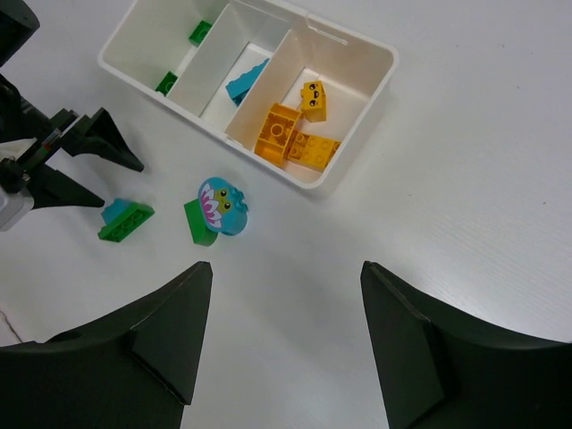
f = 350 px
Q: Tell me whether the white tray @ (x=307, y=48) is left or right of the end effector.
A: right
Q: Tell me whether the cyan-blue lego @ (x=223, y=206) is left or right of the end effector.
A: left
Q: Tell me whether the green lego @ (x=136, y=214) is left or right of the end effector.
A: left
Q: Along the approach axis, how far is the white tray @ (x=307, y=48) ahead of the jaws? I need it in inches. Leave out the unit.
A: 11.8
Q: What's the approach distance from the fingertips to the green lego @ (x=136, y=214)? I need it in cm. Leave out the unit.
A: 20.1
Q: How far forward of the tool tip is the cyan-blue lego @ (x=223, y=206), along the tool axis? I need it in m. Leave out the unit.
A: 0.179
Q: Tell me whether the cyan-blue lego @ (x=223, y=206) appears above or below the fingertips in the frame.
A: above
